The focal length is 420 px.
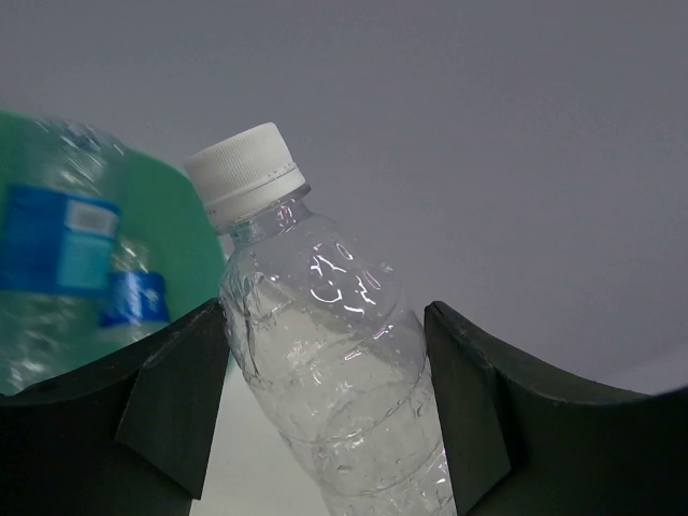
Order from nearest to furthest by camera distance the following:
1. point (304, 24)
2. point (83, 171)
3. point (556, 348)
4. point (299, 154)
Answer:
point (83, 171)
point (304, 24)
point (299, 154)
point (556, 348)

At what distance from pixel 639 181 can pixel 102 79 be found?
689 millimetres

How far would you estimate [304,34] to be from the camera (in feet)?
1.490

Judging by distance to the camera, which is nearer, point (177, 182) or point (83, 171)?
point (83, 171)

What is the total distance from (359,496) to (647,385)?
810 millimetres

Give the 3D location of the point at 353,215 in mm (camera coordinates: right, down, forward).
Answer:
(9, -71, 614)

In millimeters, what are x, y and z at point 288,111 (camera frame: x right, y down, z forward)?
(-71, -187, 513)

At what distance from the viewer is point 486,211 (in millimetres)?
594

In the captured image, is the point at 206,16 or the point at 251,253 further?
the point at 206,16

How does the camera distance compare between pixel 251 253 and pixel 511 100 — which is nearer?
pixel 251 253

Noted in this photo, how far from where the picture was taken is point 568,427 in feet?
0.188

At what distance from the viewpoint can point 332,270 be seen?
17.0cm

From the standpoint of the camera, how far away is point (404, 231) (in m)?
0.628

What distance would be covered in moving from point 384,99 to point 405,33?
2.92 inches

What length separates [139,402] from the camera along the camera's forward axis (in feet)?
0.269

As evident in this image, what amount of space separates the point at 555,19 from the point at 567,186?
0.213 meters

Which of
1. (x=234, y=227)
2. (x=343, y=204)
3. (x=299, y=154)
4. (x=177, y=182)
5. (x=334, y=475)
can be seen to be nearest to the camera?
(x=234, y=227)

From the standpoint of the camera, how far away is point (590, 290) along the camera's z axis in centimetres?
68.5

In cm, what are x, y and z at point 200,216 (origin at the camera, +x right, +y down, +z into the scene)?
(-11.6, -3.7, 33.1)

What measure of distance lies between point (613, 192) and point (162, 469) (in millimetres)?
632

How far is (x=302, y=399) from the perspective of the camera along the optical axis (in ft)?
0.557

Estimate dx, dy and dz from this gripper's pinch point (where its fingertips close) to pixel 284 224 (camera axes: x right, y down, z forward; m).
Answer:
(-0.019, -0.032, 0.017)

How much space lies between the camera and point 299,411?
0.561ft

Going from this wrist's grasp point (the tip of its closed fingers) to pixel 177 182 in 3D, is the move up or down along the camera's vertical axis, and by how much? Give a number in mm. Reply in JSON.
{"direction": "up", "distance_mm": 81}

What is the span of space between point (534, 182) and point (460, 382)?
0.520 metres

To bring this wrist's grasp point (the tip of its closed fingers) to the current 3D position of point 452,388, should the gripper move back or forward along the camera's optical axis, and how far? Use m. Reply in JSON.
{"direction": "back", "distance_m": 0.031}

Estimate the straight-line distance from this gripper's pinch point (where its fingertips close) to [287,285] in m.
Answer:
0.023
